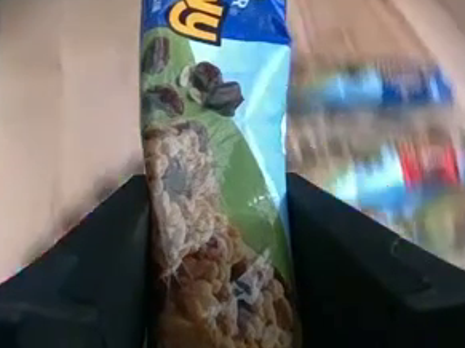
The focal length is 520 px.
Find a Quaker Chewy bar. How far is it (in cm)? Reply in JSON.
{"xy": [214, 58], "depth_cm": 9.4}
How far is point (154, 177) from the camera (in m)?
0.09
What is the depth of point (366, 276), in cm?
6.5
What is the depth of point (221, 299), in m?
0.08
